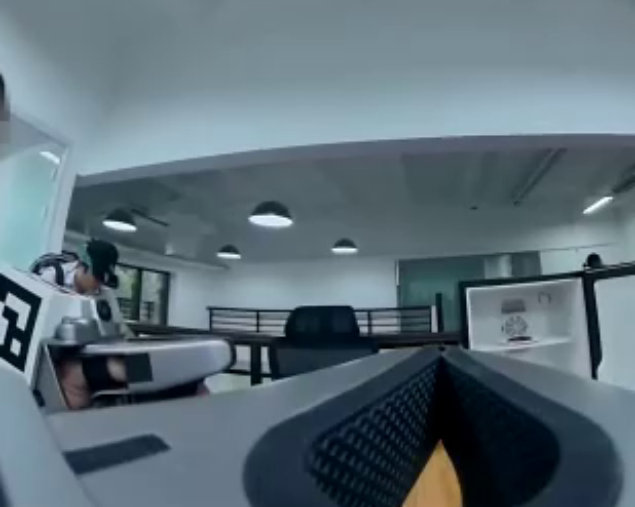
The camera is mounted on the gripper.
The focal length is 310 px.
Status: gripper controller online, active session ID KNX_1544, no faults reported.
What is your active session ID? KNX_1544
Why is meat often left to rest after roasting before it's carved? Resting lets the juices settle back through the meat, so less runs out when it's cut.
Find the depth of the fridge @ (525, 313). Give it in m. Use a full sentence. In this image, the depth of the fridge @ (525, 313) is roughly 0.96 m.
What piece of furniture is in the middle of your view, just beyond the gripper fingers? A black office chair
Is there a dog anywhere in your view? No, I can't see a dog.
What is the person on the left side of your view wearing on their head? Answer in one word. Cap
